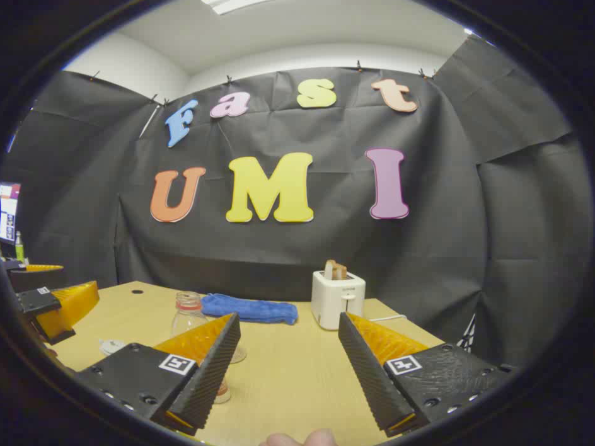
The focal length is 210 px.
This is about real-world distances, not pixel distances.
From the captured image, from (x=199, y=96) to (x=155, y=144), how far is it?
46.1cm

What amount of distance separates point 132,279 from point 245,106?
4.045 feet

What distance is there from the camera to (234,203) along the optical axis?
30.08 inches

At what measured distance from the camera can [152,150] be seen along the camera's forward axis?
0.924 metres

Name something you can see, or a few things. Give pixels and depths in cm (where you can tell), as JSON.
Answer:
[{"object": "bottle", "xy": [187, 313], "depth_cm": 18.1}, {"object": "teapot", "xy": [111, 346]}]

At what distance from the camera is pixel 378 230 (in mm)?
679

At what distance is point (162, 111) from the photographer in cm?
101.0

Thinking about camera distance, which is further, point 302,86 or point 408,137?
point 302,86

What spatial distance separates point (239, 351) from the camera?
13.73 inches

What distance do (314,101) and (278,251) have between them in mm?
807

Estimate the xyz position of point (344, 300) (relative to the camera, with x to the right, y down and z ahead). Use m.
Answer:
(0.121, 0.222, 0.469)

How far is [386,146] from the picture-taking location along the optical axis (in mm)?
707

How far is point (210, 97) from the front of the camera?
92.3 cm

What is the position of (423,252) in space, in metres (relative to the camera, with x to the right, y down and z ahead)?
(0.468, 0.120, 0.637)

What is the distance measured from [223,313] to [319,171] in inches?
25.95

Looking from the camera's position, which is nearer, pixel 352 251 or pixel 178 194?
pixel 352 251

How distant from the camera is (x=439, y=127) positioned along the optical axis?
2.135 ft

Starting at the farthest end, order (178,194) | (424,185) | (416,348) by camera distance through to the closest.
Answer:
(178,194) > (424,185) > (416,348)
